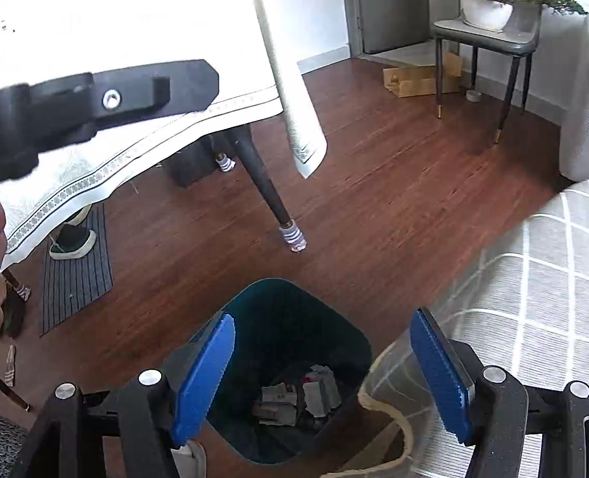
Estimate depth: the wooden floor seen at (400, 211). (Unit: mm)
901mm
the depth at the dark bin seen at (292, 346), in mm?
619mm
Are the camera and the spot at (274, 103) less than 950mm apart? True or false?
True
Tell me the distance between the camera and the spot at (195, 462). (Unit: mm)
517mm
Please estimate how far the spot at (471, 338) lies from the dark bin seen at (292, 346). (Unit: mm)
532mm
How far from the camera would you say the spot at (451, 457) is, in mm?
91mm
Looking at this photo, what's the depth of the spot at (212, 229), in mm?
1005mm
